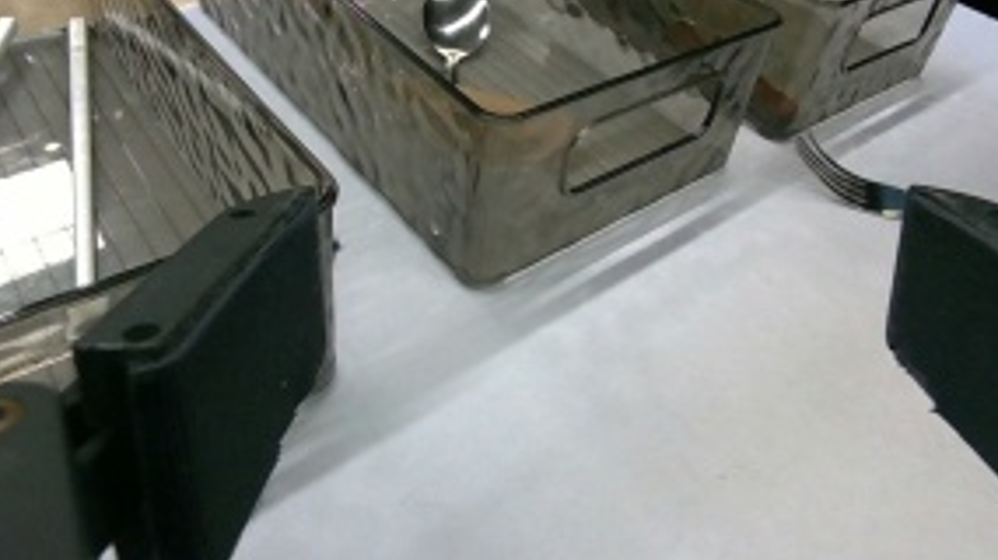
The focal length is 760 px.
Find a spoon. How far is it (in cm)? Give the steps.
Pixel: (453, 12)
Opposite edges: (428, 29), (488, 29)
Size in pixels = 488 - 428 = 60 px
Real size ≈ 3.1 cm
Distance from the camera = focal length × real size / size in pixels = 760 × 3.1 / 60 = 39.3 cm
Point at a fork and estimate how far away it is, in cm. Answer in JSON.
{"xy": [866, 194], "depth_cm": 34.9}
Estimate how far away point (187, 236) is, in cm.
27.3
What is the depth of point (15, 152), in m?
0.296
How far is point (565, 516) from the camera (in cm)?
21.3
